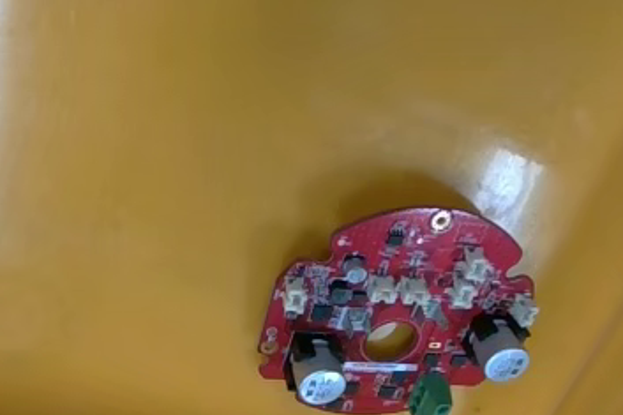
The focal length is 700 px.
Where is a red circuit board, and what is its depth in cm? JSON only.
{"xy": [436, 249], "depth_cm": 21.8}
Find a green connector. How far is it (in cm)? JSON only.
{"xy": [431, 399], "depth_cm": 24.3}
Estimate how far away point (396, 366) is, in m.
0.244
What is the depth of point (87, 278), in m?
0.215
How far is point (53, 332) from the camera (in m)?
0.221
